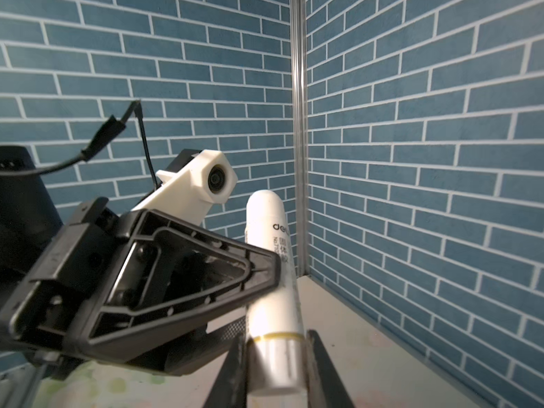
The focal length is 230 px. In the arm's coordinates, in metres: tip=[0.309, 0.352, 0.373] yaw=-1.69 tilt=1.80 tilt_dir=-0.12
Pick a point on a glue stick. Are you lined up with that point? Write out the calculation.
Glue stick: pixel (275, 312)
Going straight down, the gripper lands at: (271, 344)
Error right in the image ≈ 0.002 m
Error up in the image ≈ 0.003 m
Image right, in the arm's axes = (cos(yaw), sin(yaw)) = (cos(-1.69), sin(-1.69)) = (-0.119, -0.993)
Image up, in the arm's axes = (-sin(yaw), cos(yaw)) = (0.993, -0.119)
Move = error right * image right + error up * image up = 0.002 * (-0.119, -0.993) + 0.003 * (0.993, -0.119) = (0.003, -0.002) m
New position = tip + move = (0.309, 0.352) + (0.003, -0.002) = (0.312, 0.350) m
Length of the move = sqrt(0.003^2 + (-0.002)^2) = 0.004 m
Lined up (within 0.02 m)? 0.004 < 0.02, so yes
